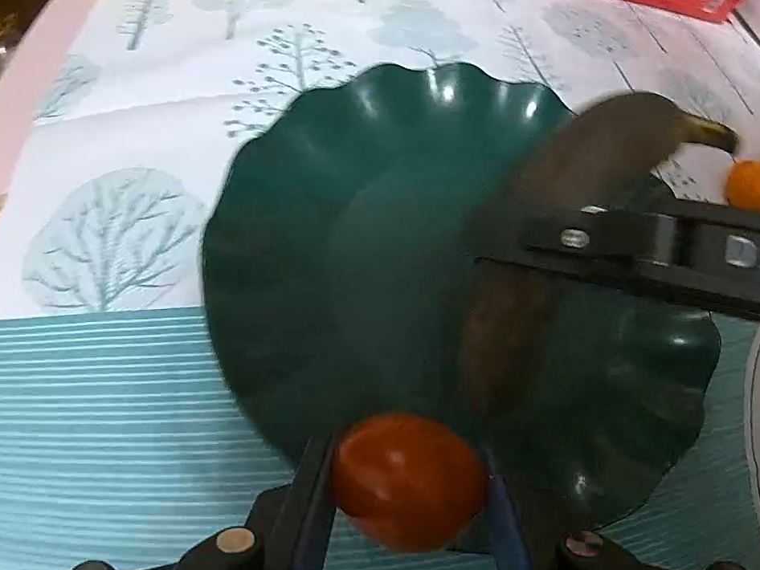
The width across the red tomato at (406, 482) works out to 0.034 m.
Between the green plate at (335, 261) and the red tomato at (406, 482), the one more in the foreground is the red tomato.
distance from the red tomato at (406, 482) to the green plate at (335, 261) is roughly 0.128 m
